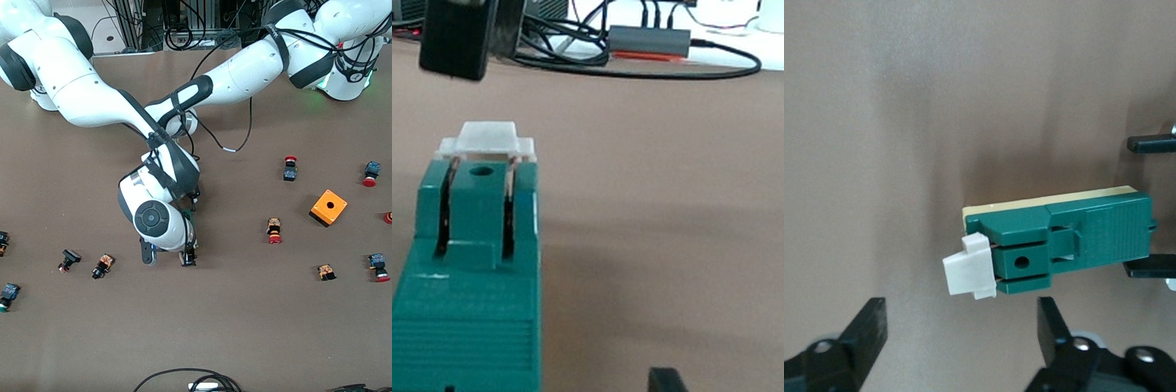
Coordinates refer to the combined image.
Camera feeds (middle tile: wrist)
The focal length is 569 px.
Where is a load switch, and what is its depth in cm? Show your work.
Position in the image: (455, 319)
Edge pixels: (392, 298), (540, 298)
Size in the image = 540 − 392 = 148 px
Actual size ≈ 4.4 cm
Distance = focal length × actual size / size in the image = 569 × 4.4 / 148 = 16.9 cm
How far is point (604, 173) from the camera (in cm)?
33.6
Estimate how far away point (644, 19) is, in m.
0.697
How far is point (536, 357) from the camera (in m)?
0.148
